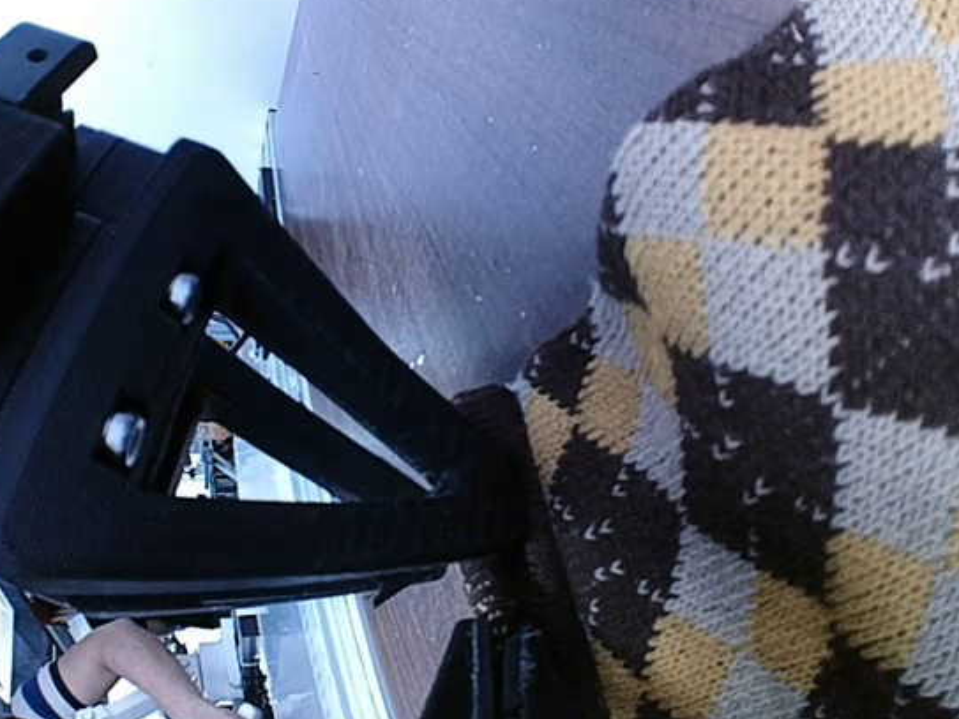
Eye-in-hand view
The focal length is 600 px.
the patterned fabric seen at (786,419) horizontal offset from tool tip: 0.026 m to the right.
